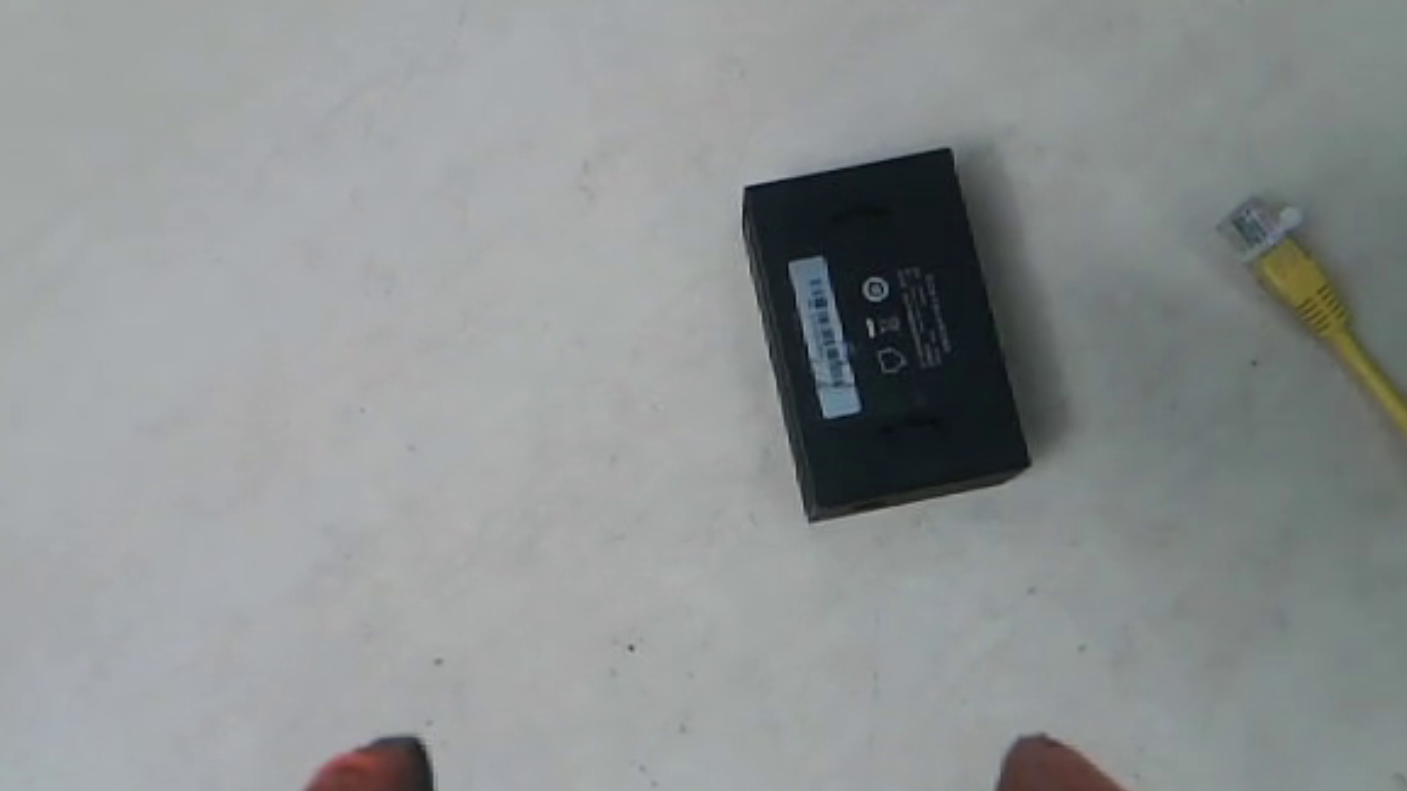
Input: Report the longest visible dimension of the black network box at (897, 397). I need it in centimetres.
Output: around 8.3 cm
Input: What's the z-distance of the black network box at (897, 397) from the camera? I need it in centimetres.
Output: Approximately 28.6 cm.
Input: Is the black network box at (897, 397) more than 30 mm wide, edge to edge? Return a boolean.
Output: True
